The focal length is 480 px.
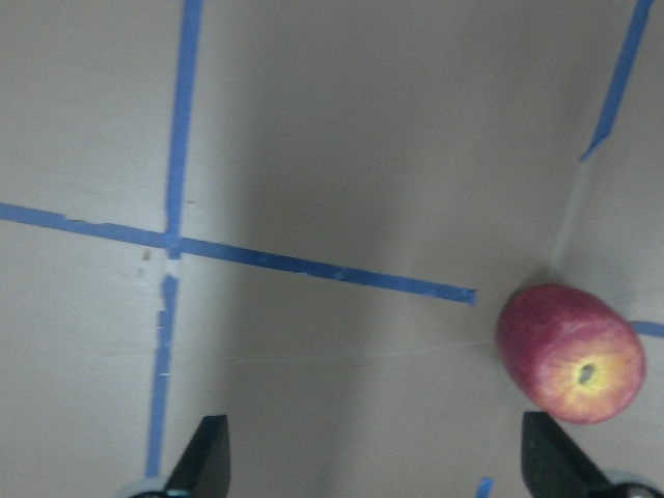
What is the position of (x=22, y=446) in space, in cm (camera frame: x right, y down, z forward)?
(-23.2, 14.5, 35.5)

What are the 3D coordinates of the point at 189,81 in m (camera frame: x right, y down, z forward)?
(-0.086, -0.101, 0.285)

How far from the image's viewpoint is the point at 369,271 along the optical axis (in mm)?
324

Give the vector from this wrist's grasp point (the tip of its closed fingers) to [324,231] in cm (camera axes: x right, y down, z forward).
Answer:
(-1.9, -7.0, 15.5)

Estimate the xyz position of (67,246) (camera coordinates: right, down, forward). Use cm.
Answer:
(-17.3, -0.3, 31.2)

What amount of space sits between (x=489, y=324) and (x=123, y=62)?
0.945 ft

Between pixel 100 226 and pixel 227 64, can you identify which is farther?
pixel 100 226

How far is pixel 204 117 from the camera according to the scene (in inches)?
11.47

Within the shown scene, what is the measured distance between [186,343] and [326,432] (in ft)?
0.403

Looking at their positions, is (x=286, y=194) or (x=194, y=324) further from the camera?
(x=194, y=324)

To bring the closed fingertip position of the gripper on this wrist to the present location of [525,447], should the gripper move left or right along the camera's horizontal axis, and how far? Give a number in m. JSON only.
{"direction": "right", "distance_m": 0.044}

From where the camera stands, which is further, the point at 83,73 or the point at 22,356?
the point at 22,356

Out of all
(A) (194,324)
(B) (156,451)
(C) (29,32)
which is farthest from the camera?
(B) (156,451)

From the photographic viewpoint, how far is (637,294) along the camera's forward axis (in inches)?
13.19

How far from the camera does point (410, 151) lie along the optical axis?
302 mm

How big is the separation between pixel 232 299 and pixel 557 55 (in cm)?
25.5

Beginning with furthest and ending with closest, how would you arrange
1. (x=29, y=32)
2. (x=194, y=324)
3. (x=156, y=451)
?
(x=156, y=451) → (x=194, y=324) → (x=29, y=32)

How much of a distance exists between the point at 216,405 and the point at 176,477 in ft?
0.821

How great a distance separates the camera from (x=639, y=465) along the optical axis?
378 mm

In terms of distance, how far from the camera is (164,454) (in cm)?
36.1

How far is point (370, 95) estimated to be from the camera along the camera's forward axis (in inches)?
11.46

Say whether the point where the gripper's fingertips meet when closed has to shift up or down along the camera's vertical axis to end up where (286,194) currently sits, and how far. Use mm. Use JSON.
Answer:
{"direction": "up", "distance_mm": 93}

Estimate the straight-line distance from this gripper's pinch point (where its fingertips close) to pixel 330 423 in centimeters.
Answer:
21.1

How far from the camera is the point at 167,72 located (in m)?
0.283

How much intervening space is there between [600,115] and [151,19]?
0.275 m

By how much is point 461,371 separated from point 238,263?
0.177 meters

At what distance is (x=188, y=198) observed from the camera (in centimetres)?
30.5
